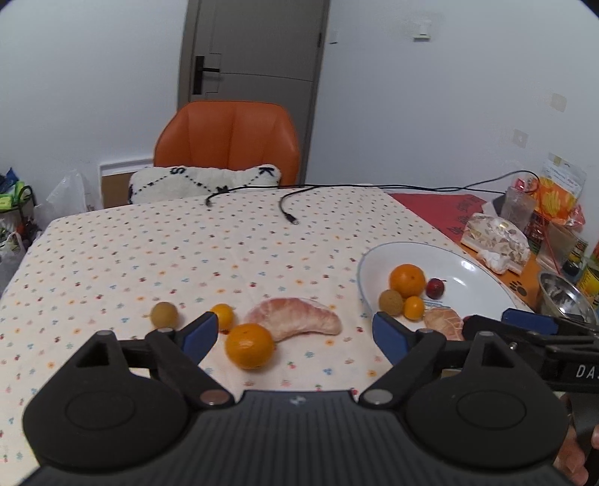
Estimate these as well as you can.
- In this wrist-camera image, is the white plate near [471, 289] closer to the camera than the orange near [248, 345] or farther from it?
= farther
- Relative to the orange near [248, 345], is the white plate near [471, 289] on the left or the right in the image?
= right
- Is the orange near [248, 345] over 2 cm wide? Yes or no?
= Yes.
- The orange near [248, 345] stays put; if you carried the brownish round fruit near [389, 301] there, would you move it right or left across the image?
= left
